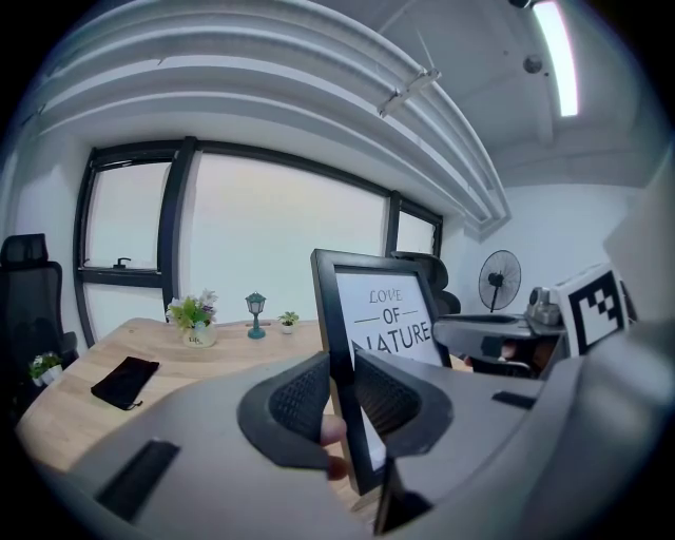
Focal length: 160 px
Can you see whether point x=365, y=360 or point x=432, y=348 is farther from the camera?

Point x=432, y=348 is deeper.

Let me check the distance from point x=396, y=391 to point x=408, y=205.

The distance is about 1.707 m.

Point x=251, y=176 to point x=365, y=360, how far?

It's about 1.217 m.

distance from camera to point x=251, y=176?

I'd estimate 0.888 m.

